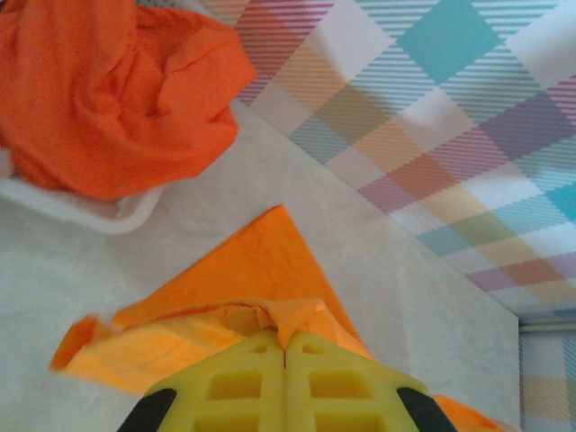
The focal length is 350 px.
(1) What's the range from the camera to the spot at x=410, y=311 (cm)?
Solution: Roughly 68.3cm
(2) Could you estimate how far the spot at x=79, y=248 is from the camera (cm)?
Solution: Roughly 41.3cm
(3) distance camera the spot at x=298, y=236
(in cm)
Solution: Roughly 57.4cm
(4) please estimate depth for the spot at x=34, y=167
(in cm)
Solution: Roughly 33.4cm
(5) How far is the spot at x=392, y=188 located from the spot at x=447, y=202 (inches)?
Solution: Roughly 4.0in
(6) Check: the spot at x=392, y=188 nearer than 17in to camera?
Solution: No
